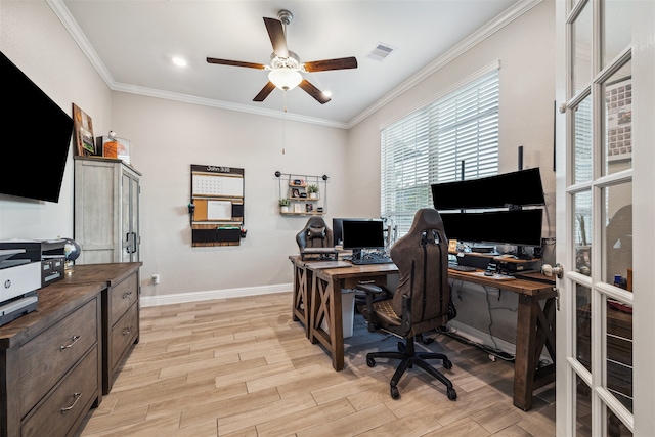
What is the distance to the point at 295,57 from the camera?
8.32 feet

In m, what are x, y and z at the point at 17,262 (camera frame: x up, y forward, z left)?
(-0.18, 1.09, 1.27)

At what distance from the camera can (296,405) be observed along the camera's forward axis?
1755 mm

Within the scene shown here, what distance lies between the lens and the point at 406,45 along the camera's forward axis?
2902 millimetres

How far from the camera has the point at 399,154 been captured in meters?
3.98

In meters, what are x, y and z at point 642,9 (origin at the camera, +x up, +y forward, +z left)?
(0.54, 0.69, -0.81)

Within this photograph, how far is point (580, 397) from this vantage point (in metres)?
1.04

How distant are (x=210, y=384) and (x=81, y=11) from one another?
3421 mm

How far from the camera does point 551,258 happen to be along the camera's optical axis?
84.4 inches

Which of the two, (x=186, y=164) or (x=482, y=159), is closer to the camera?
(x=482, y=159)

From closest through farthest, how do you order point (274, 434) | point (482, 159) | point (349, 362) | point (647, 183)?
1. point (647, 183)
2. point (274, 434)
3. point (349, 362)
4. point (482, 159)

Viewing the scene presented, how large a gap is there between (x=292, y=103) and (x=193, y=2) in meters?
2.06

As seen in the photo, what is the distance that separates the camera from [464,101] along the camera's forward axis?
9.73 feet

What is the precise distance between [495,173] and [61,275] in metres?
3.61

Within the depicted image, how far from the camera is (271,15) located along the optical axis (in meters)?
2.46

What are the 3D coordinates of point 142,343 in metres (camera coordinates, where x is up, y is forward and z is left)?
(-1.24, 2.65, 1.83)

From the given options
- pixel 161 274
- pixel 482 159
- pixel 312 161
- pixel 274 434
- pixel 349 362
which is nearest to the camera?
pixel 274 434

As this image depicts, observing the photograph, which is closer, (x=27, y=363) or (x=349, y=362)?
(x=27, y=363)

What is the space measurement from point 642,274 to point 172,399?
2.43 m

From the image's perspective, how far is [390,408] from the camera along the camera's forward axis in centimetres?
172

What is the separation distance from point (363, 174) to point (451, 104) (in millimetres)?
1940

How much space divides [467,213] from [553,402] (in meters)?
1.51

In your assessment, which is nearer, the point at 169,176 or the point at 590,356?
the point at 590,356
